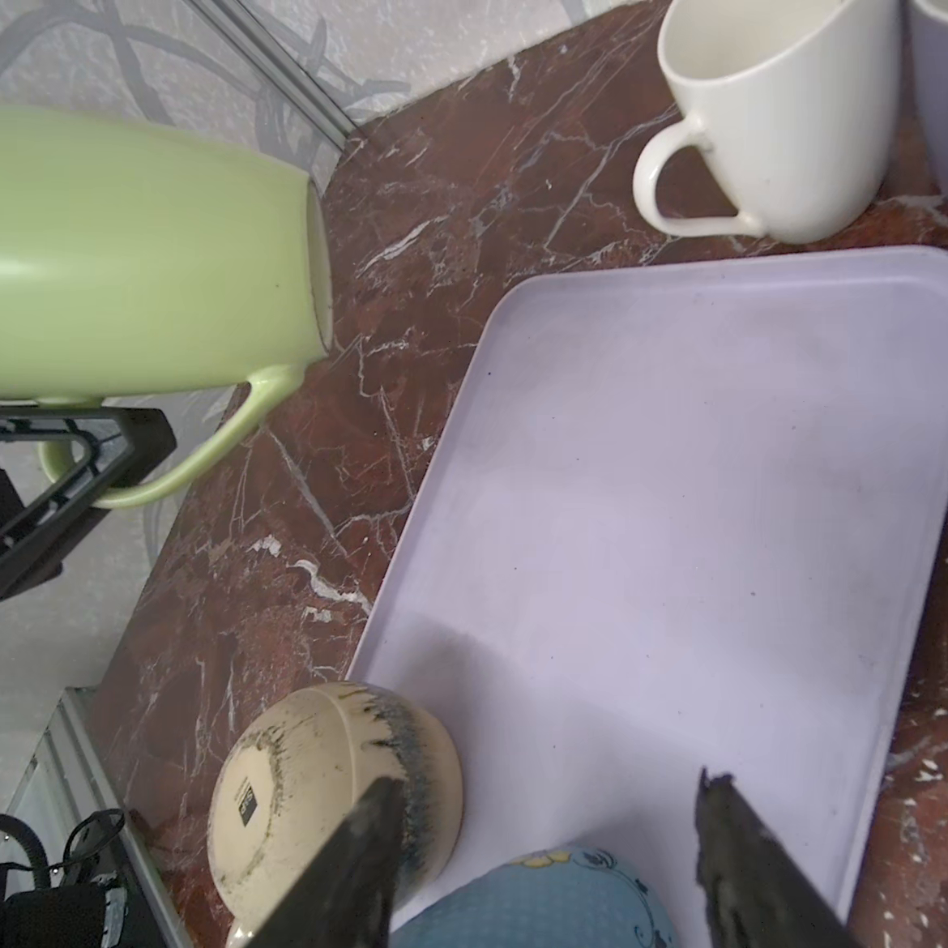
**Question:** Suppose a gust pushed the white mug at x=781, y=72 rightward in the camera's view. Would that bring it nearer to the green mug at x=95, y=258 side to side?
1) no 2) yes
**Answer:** 1

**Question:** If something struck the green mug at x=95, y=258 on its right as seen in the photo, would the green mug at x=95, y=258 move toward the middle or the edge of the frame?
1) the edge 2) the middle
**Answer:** 1

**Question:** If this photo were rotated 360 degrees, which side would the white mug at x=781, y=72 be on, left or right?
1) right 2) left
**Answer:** 1

